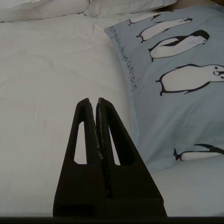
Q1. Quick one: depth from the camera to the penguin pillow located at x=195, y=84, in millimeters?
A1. I'd estimate 371 millimeters.

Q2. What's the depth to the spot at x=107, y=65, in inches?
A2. The camera is 26.4 inches from the spot at x=107, y=65.

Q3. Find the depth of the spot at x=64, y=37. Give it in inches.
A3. About 33.6 inches.

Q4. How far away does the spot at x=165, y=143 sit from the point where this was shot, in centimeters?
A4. That's 34.2 centimeters.

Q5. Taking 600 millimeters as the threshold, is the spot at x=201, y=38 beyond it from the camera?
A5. nope

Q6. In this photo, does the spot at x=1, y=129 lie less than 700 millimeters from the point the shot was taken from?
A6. yep

